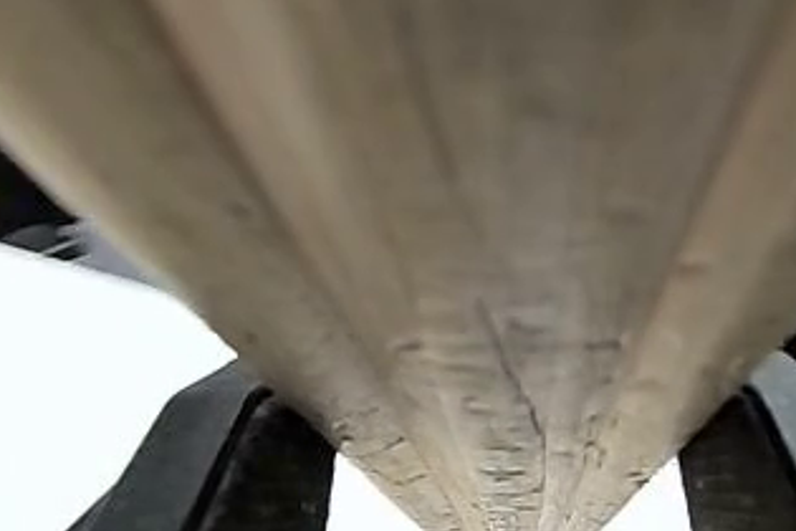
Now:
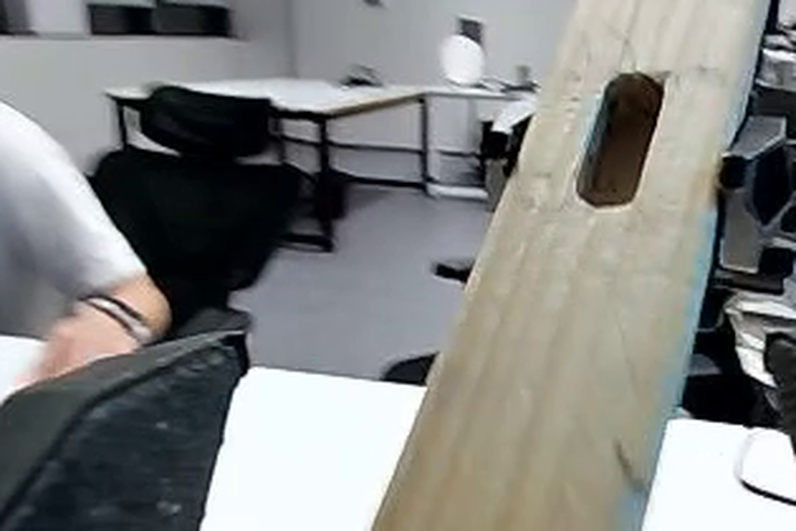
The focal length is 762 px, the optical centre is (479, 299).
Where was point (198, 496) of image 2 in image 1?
on the gripper
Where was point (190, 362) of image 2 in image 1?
on the gripper
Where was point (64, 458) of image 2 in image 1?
on the gripper
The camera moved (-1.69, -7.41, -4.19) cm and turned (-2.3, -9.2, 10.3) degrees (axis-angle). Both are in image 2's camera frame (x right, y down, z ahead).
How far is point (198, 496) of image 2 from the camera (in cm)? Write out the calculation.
In image 1: it moves with the camera, so can't triangulate
Estimated depth ≈ 8.6 cm
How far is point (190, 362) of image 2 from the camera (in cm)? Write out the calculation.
In image 1: it moves with the camera, so can't triangulate
Estimated depth ≈ 8.7 cm
